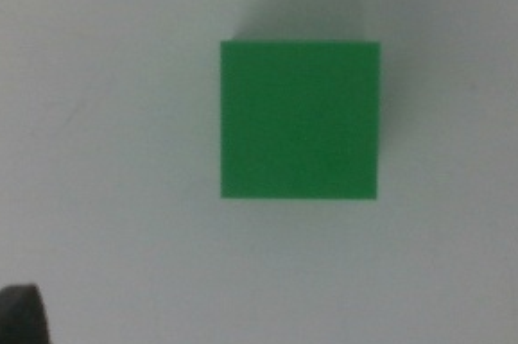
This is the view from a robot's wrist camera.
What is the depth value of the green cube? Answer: About 24.4 cm
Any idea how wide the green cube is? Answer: About 4.8 cm
